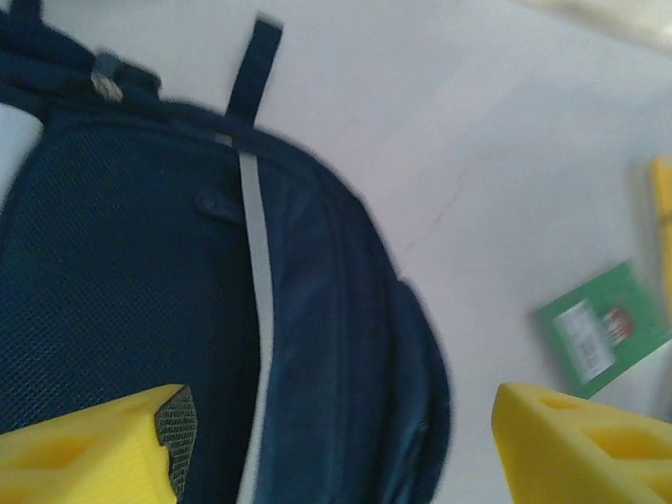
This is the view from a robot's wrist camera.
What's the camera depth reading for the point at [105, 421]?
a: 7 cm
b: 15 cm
a
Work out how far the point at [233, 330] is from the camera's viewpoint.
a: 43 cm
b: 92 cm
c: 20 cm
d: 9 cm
c
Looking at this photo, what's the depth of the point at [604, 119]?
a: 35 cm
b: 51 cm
b
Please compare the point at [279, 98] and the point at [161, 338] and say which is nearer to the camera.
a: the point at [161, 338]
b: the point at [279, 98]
a
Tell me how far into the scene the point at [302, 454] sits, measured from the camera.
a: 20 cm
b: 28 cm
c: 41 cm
a
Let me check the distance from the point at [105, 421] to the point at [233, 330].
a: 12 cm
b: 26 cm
a
